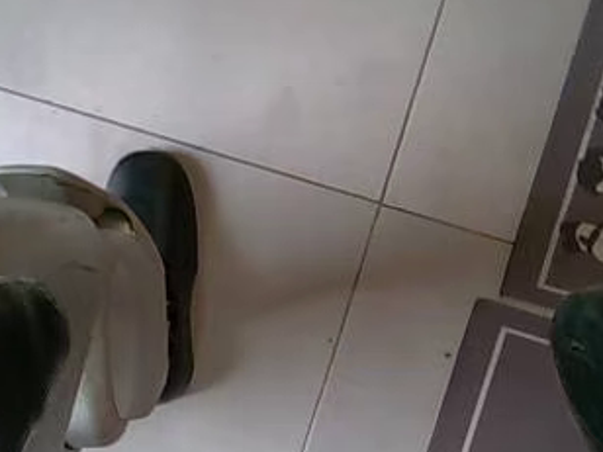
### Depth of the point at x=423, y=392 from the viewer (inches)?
25.7 inches

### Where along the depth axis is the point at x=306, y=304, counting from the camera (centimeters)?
64.5 centimeters

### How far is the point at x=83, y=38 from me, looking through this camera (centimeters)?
62.3 centimeters

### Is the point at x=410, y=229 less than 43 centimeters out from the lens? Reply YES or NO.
NO

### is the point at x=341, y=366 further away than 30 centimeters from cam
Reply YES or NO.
YES

